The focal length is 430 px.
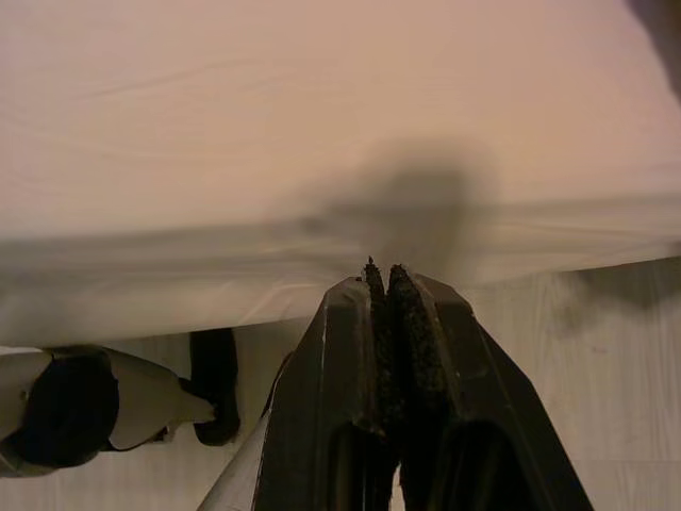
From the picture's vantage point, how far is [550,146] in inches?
8.50

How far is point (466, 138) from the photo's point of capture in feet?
0.72

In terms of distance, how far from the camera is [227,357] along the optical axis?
64.5 centimetres

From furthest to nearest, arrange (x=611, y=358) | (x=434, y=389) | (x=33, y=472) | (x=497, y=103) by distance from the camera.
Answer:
(x=611, y=358)
(x=33, y=472)
(x=497, y=103)
(x=434, y=389)

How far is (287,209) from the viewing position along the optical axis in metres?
0.24

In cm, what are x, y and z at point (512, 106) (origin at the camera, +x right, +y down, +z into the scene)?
(8.7, -7.3, 21.7)

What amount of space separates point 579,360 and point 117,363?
1.988 feet

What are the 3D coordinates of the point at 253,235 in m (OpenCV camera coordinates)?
(-0.049, -0.009, 0.246)

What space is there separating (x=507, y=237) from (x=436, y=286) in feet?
0.58

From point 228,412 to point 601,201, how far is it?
581 millimetres

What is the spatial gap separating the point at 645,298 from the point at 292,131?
24.62 inches

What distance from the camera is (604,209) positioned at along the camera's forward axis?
224 millimetres

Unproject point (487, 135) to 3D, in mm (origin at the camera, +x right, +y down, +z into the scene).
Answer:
(76, -59, 220)

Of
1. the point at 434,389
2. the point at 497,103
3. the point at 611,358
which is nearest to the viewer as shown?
the point at 434,389

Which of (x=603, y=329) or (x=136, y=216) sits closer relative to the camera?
(x=136, y=216)

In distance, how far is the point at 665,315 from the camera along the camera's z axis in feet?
2.04

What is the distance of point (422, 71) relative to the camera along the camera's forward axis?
223mm

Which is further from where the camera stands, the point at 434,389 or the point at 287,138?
the point at 287,138

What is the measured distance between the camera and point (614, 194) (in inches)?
8.57

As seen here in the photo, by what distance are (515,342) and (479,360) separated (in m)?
0.63

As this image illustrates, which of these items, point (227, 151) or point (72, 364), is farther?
point (72, 364)

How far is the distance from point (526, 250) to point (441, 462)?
0.22 metres

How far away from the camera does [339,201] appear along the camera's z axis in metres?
0.23
